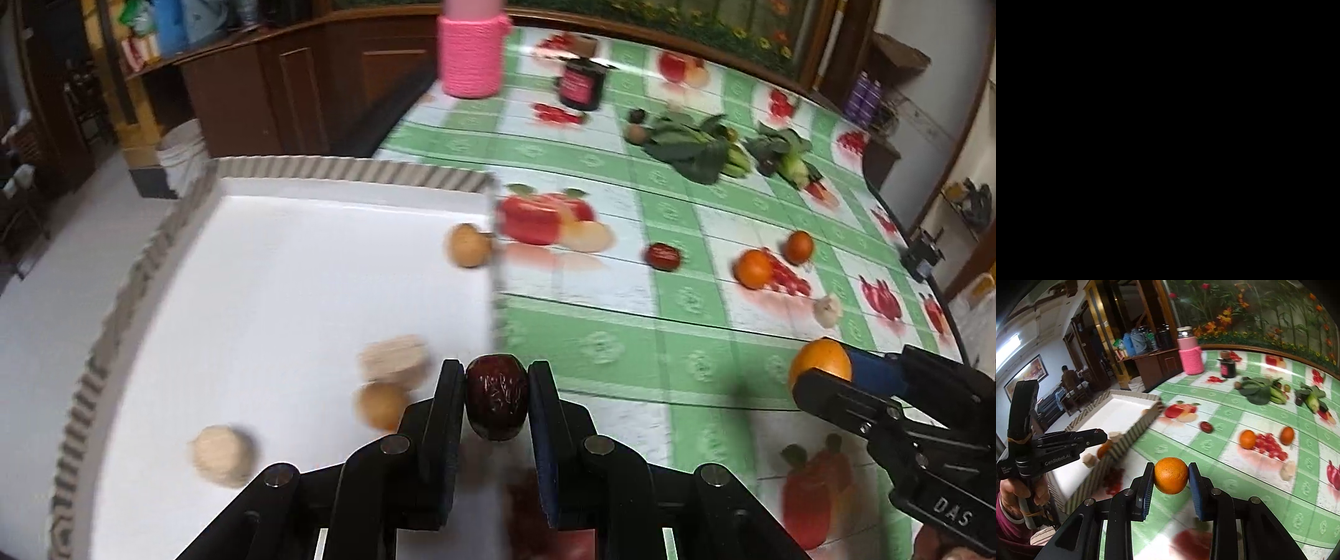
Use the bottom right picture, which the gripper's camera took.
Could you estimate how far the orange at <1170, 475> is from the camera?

About 4.1 in from the camera.

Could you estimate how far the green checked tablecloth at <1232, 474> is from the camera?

About 6.7 in from the camera.

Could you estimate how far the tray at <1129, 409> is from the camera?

About 14.1 in from the camera.

